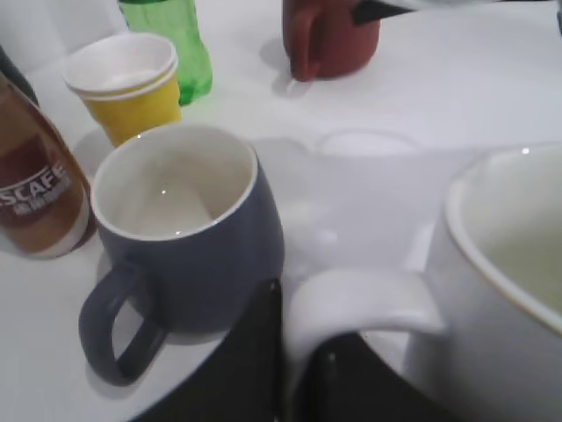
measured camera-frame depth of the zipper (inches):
Not found.
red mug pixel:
(x=329, y=36)
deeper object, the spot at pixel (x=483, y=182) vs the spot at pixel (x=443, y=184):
spot at pixel (x=443, y=184)
